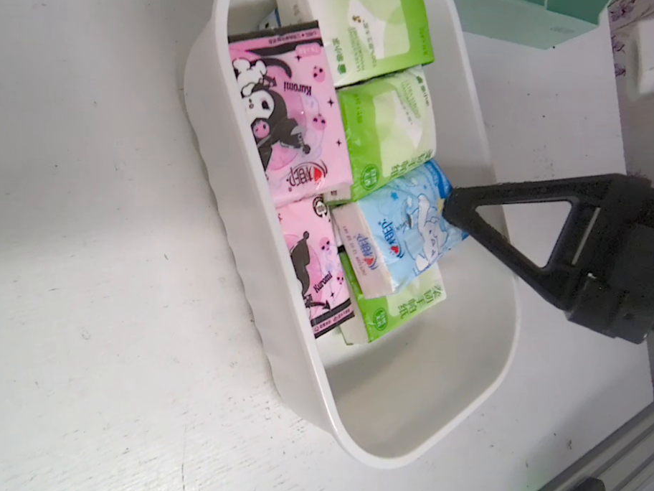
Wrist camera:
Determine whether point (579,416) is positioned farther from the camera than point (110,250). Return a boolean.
True

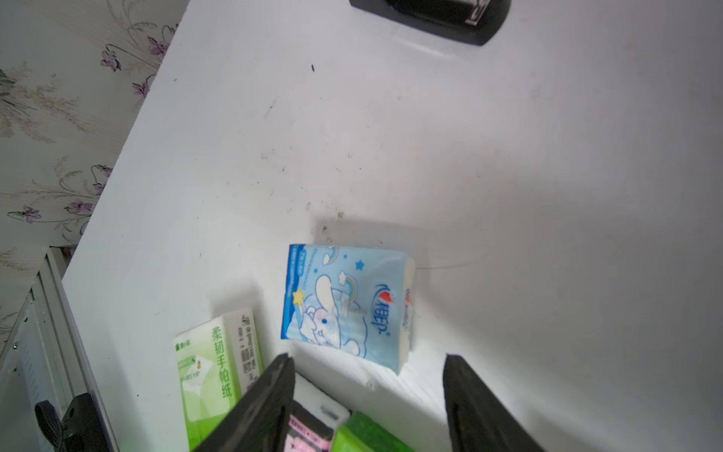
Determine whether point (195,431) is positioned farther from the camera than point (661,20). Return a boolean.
True

